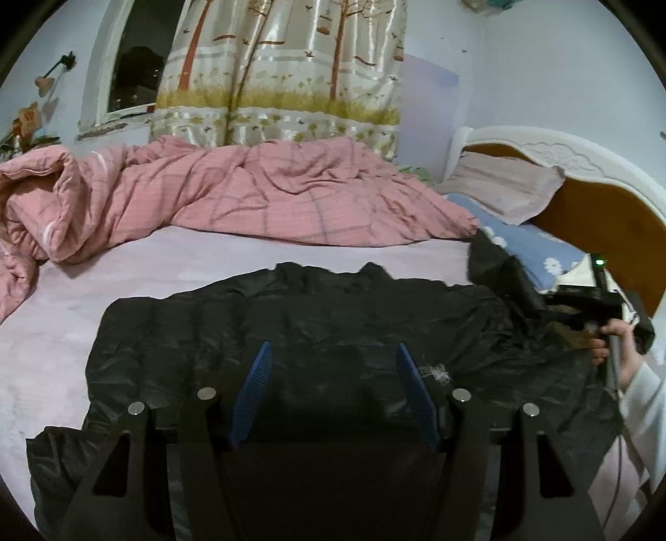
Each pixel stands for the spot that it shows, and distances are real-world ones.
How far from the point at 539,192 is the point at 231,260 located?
40.93 inches

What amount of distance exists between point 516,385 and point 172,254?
54.9cm

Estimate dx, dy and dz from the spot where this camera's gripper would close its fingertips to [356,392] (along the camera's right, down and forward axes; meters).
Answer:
(0.022, 0.063, 0.072)

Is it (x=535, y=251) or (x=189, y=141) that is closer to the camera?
(x=535, y=251)

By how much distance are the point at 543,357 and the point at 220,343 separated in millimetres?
387

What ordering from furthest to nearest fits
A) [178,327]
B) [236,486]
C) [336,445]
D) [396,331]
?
[396,331] → [178,327] → [336,445] → [236,486]

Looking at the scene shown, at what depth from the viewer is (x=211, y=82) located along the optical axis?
0.742 m

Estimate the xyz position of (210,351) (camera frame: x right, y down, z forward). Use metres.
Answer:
(-0.110, 0.067, 0.209)

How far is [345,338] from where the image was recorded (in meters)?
0.264

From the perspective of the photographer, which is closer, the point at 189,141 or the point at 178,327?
the point at 178,327

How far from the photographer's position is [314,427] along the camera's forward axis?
6.59 inches

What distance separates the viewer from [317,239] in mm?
499

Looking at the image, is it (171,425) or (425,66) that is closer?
(171,425)

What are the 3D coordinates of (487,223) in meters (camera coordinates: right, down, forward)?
(0.503, -0.174, 0.700)

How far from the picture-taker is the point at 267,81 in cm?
84.6

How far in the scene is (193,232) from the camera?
48.4 cm

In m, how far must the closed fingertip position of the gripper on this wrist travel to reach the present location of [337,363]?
0.110

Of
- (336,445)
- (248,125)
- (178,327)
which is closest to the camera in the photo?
(336,445)

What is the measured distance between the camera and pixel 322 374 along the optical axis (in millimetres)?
215

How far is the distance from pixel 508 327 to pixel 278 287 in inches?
12.79

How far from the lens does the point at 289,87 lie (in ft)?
2.830

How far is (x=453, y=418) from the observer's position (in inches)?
2.61

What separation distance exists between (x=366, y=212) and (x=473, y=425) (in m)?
0.530

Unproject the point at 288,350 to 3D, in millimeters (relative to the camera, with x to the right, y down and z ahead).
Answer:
(-40, 69, 236)

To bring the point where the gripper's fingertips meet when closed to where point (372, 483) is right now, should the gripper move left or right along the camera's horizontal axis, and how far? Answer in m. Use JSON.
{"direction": "right", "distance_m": 0.029}

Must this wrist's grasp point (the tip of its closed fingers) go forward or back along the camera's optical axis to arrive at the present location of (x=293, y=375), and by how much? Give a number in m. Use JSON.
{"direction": "forward", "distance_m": 0.080}

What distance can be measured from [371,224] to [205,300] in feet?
1.238
